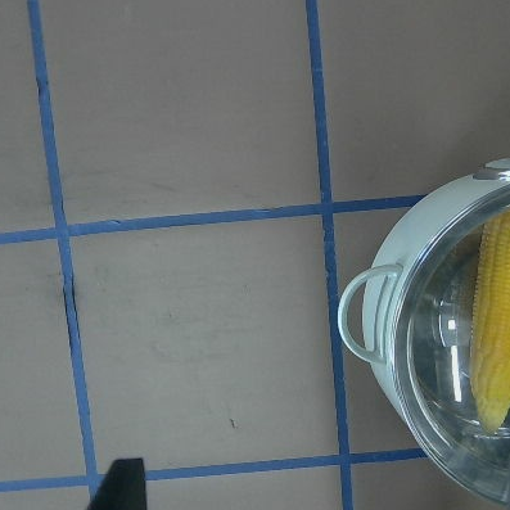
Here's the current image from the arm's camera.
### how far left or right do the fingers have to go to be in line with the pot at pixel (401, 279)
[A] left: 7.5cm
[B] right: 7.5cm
B

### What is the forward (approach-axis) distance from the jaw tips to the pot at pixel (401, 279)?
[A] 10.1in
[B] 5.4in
A

